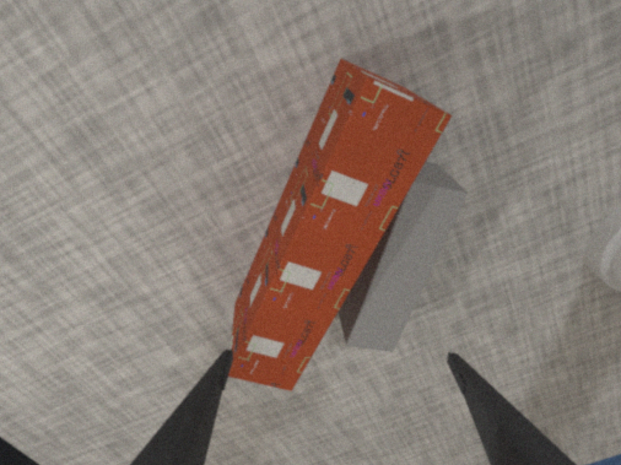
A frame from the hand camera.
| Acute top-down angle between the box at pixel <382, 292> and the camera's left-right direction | 76° |
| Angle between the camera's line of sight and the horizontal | 60° |
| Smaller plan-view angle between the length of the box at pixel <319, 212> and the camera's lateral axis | 66° |
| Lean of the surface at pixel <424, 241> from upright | 90° |
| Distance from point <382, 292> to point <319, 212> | 10.0 centimeters |
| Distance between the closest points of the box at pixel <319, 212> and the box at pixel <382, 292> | 1.2 centimeters |
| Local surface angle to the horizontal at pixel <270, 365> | 0° |
